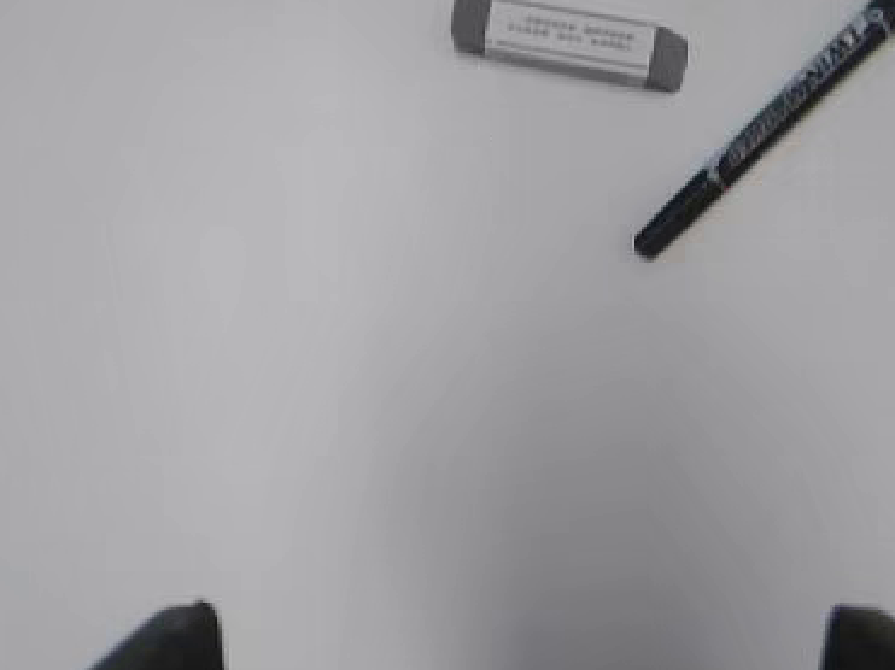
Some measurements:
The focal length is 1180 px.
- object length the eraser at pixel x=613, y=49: 7 centimeters.
